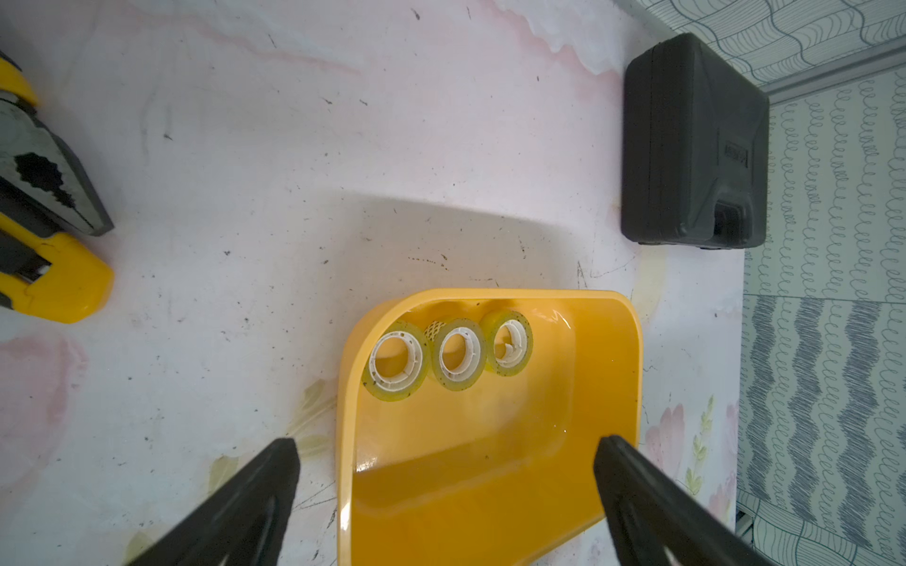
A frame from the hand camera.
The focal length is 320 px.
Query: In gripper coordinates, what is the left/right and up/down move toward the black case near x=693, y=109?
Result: right by 23.7 cm / up by 8.4 cm
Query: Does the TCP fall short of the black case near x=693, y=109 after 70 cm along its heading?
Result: no
